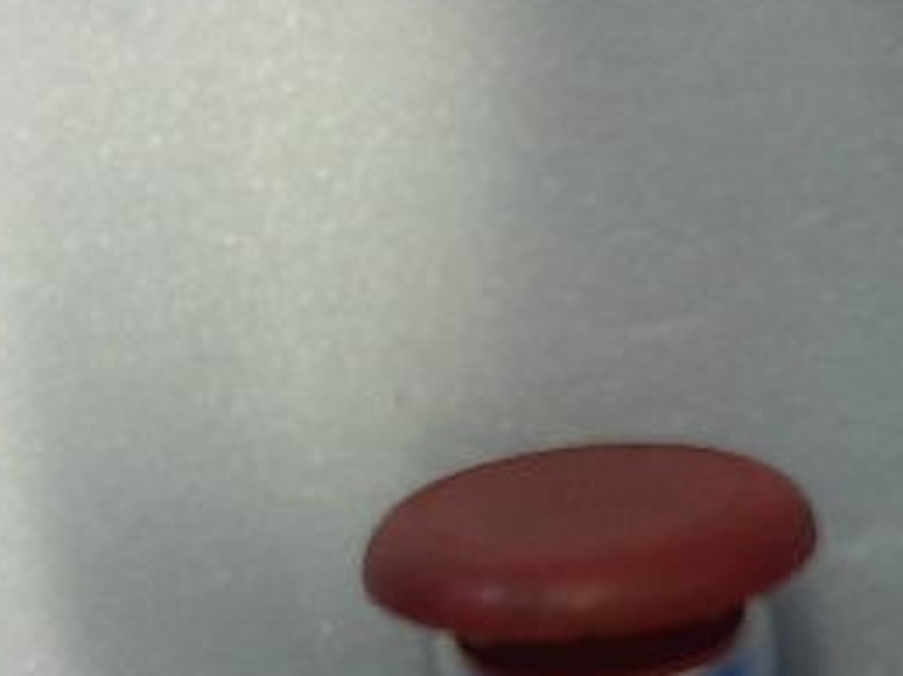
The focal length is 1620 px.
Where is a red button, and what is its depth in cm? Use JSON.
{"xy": [586, 541], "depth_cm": 12.8}
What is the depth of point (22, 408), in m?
0.158
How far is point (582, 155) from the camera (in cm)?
15.3
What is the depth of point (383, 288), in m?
0.155
